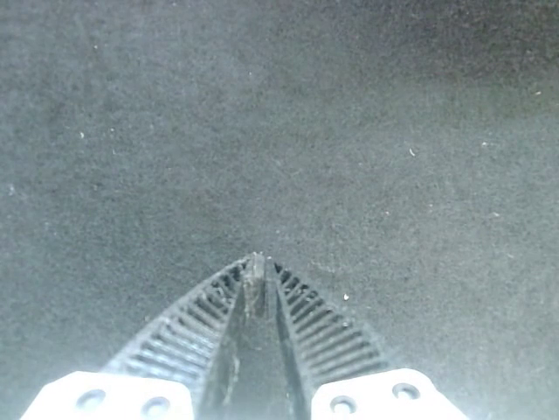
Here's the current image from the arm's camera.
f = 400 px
the surface at (386, 243) depth: 149 millimetres
more remote of the surface at (377, 139) and the surface at (87, 392): The surface at (377, 139)
d(the surface at (485, 176), the surface at (377, 139)): 42 millimetres
camera range to the surface at (460, 47): 157 millimetres
